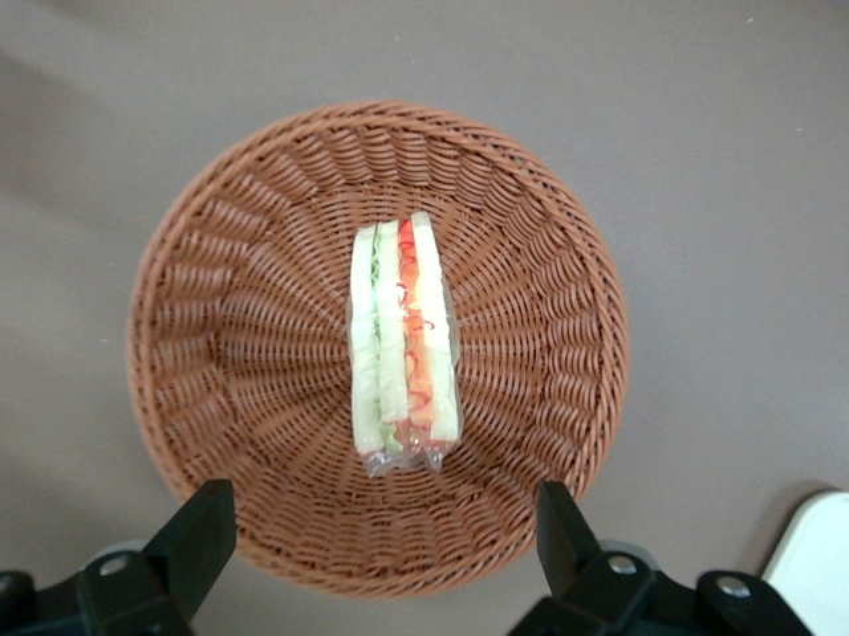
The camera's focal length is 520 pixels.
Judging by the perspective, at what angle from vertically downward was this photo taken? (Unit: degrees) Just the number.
3
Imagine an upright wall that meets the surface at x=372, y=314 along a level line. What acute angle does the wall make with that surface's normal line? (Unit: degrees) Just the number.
35
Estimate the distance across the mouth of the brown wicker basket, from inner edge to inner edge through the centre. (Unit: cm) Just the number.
27.4
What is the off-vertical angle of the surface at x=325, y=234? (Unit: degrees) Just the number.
89
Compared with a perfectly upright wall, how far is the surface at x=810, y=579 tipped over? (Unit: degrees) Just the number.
90
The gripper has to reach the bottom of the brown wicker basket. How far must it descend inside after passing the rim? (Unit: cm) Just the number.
4.9
